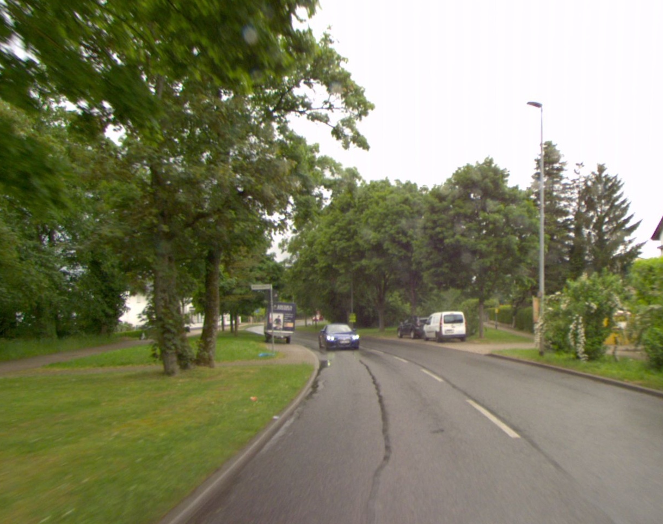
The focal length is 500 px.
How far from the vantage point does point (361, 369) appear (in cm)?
1650

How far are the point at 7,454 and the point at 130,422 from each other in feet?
5.99

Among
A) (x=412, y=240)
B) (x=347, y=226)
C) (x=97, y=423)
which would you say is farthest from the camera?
(x=347, y=226)

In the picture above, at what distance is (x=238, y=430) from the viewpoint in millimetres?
7235

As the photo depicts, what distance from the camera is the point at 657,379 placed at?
981cm

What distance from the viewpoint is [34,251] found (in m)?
28.0

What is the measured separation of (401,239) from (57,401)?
3350 centimetres

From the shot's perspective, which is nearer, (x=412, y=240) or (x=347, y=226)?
(x=412, y=240)

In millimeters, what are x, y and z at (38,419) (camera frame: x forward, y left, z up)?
(8296, 4485, -2496)

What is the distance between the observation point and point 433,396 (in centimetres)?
981

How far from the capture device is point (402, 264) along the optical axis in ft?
121

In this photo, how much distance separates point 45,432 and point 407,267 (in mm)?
33930

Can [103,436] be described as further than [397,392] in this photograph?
No

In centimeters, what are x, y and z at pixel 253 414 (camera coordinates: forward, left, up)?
(841, 126, -258)

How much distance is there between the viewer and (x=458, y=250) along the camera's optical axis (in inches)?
1098

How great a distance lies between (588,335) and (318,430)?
9669 mm

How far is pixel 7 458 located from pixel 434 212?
85.8ft

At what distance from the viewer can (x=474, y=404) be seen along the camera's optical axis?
28.4 feet

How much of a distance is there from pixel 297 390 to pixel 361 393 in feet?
4.74

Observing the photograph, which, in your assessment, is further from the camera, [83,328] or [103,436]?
[83,328]

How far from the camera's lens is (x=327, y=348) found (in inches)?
1056

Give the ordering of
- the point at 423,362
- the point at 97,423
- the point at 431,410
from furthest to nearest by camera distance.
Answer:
1. the point at 423,362
2. the point at 431,410
3. the point at 97,423

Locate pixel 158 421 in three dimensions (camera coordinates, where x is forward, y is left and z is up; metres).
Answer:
(7.82, 2.57, -2.46)
